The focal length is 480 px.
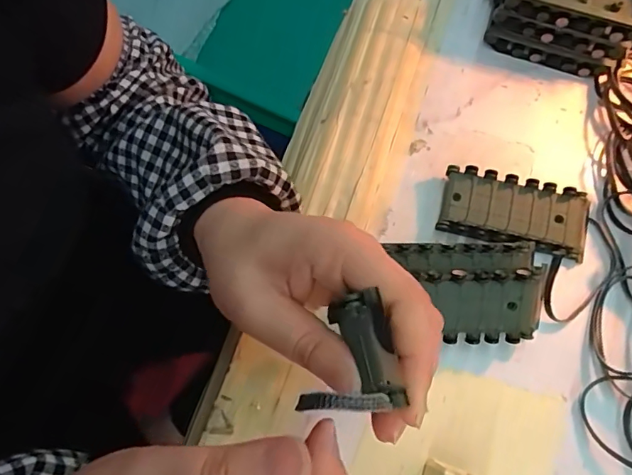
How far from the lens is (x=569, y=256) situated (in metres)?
0.306

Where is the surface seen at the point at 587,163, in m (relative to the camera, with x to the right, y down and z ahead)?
(0.191, -0.052, 0.337)

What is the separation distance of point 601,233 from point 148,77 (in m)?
0.323

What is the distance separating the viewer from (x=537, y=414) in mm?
283

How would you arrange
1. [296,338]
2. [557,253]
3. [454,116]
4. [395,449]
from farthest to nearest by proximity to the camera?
[454,116] → [557,253] → [395,449] → [296,338]

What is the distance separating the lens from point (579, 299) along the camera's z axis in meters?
0.307

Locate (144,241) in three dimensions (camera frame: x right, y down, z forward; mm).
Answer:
(-90, 2, 252)

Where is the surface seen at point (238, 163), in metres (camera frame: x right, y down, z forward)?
(-0.039, -0.037, 0.241)

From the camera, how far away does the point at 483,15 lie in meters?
0.373

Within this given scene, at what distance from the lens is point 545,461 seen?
0.277 m

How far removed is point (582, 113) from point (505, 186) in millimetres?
101

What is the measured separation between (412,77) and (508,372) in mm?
208

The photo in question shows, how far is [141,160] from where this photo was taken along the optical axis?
289 mm

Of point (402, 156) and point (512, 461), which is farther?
point (402, 156)

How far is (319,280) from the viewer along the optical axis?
20.0cm

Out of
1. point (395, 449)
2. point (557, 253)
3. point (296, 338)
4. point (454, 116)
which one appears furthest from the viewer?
point (454, 116)

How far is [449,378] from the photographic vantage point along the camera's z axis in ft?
0.934

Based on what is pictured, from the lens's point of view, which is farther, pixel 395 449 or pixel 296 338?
pixel 395 449

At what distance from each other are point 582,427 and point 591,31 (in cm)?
25.5

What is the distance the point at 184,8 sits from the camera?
671 mm

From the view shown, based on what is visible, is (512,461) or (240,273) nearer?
(240,273)

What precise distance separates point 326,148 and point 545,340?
18.4cm

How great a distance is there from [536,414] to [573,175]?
0.164 m
